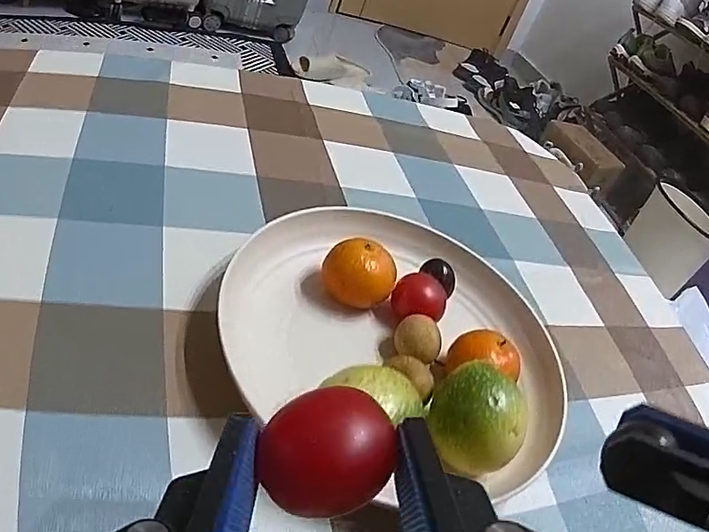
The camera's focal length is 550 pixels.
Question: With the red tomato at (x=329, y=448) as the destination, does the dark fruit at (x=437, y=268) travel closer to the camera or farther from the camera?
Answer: Closer

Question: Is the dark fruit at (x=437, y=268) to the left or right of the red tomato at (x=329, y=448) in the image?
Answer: Right

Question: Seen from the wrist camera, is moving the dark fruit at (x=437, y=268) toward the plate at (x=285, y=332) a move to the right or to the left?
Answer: Left

